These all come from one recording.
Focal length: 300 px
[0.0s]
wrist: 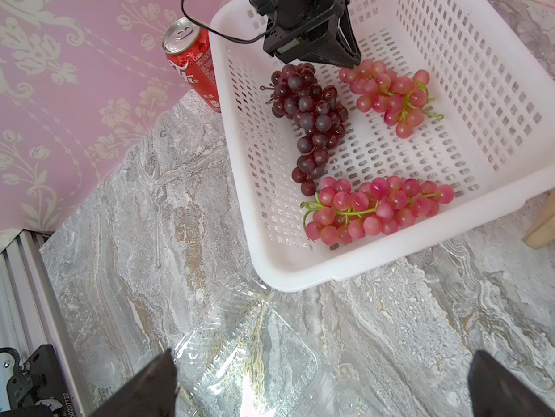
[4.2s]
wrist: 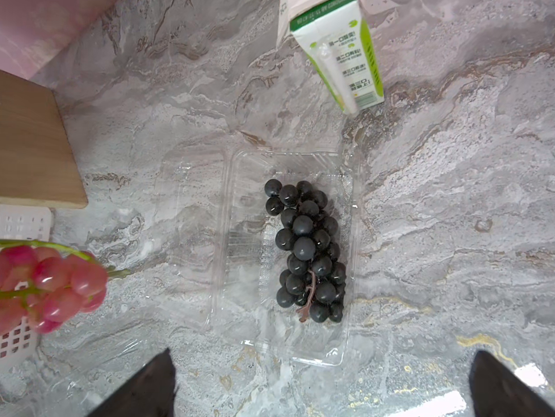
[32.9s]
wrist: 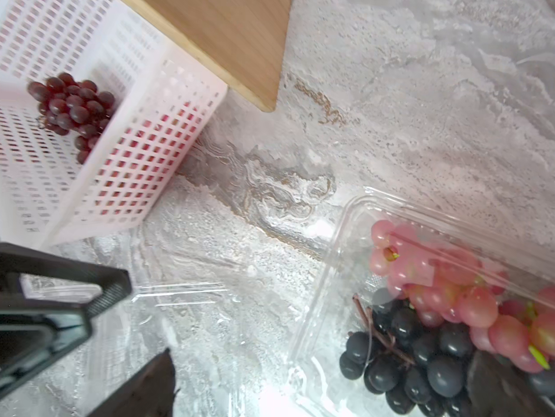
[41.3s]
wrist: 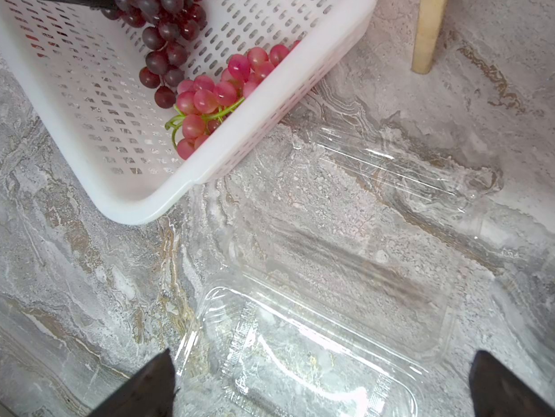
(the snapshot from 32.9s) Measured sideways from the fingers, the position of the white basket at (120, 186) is 7 inches left.
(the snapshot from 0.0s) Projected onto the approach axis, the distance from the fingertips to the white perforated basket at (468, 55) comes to 10 inches.
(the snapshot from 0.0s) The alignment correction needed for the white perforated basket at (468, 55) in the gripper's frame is 6 inches right and 3 inches up.
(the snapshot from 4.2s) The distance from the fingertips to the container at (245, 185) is 11 inches.
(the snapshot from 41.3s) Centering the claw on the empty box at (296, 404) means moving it 1 inch left and 7 inches down.
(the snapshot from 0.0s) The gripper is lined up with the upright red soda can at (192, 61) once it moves 6 inches left and 2 inches up.
